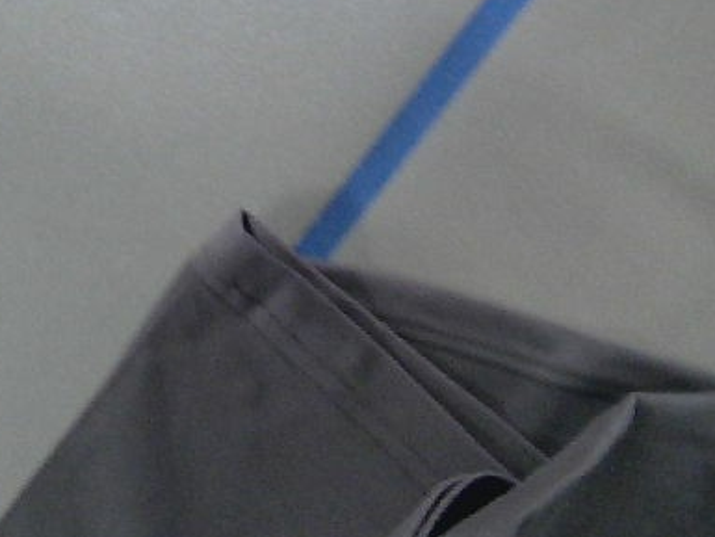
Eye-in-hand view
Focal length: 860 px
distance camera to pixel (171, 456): 24 centimetres
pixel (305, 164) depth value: 23 centimetres
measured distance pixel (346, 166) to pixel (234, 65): 4 centimetres
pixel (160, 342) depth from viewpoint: 24 centimetres
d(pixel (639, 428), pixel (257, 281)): 10 centimetres
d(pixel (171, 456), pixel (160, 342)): 3 centimetres
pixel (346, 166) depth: 23 centimetres
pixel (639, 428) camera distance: 21 centimetres
